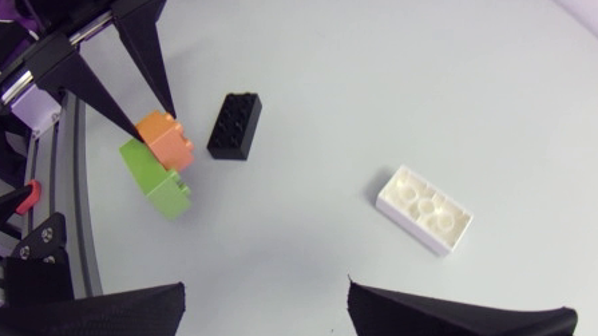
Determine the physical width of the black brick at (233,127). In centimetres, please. 3.6 centimetres
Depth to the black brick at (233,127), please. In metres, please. 0.250 metres
